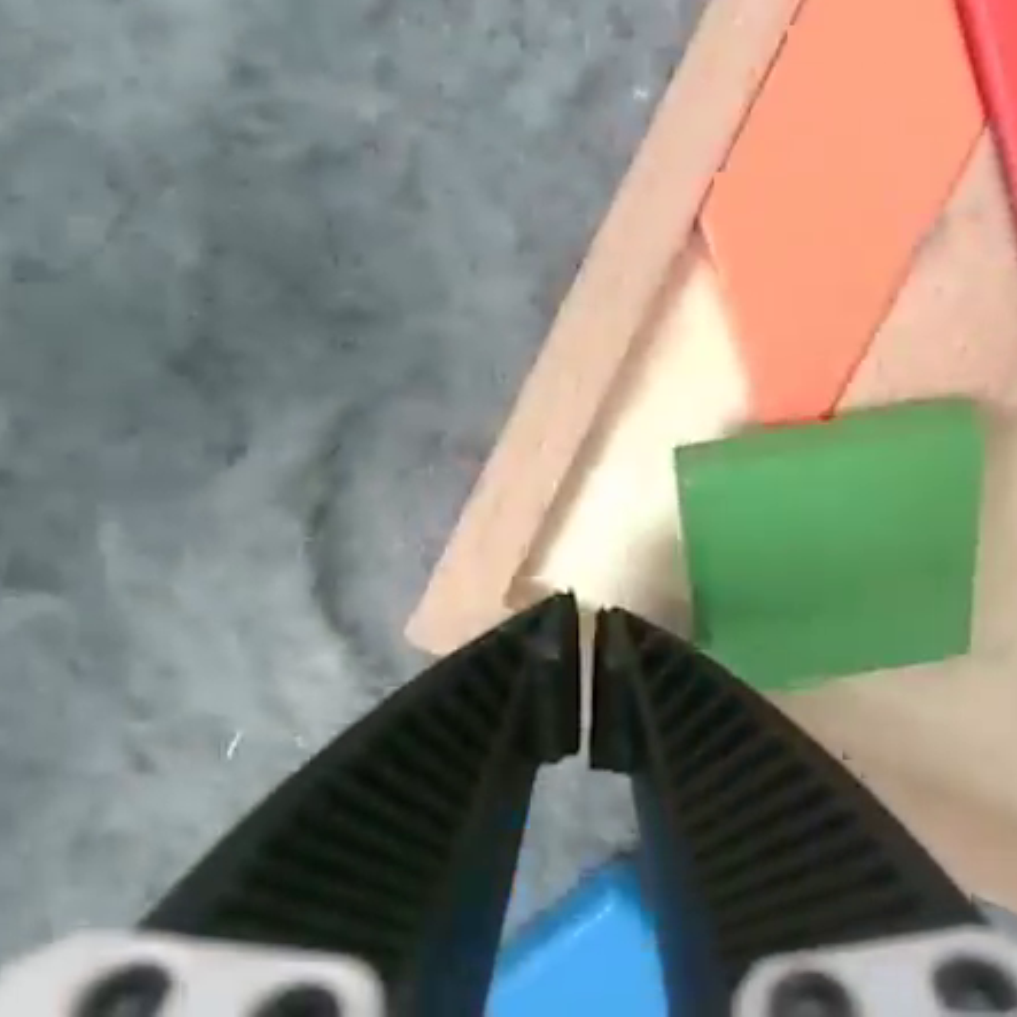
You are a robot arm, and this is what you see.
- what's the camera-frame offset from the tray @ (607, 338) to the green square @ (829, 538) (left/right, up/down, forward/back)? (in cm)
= right 2.9 / down 2.6 / forward 0.3
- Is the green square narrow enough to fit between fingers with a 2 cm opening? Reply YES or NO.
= NO
